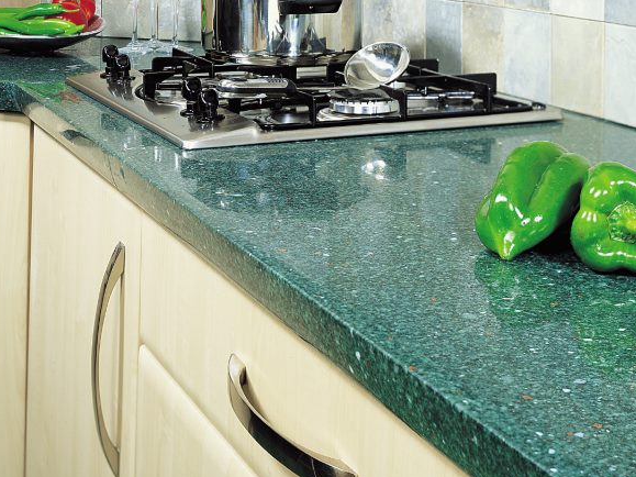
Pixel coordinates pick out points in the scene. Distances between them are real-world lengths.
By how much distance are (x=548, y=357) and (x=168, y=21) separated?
188cm

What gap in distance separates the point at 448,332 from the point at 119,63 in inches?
44.1

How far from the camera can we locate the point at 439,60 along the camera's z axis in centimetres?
199

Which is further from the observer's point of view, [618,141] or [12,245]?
[12,245]

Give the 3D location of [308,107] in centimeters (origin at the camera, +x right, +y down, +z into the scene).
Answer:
(-1, -18, 152)

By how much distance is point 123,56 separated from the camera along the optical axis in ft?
5.66

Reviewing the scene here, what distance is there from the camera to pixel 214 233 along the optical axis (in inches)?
38.2

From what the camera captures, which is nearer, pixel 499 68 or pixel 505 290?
pixel 505 290

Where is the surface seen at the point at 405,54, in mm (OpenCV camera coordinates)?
(135, -282, 1659)

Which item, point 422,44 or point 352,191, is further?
point 422,44

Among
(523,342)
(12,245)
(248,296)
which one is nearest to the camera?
(523,342)

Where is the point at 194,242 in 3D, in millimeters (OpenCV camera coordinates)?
(-117, 4, 1040)

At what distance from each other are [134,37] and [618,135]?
1.14 meters

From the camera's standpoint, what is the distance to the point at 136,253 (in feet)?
4.19

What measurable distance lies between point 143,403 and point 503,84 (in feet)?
2.89

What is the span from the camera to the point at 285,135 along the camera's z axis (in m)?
1.38

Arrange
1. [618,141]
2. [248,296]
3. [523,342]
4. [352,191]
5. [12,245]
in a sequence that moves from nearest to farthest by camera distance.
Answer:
[523,342] < [248,296] < [352,191] < [618,141] < [12,245]

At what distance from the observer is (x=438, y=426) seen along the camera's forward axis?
64cm

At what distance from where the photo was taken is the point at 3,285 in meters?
1.81

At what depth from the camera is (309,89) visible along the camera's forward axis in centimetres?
165

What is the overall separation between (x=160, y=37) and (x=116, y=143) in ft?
3.86

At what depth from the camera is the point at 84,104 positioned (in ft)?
5.22
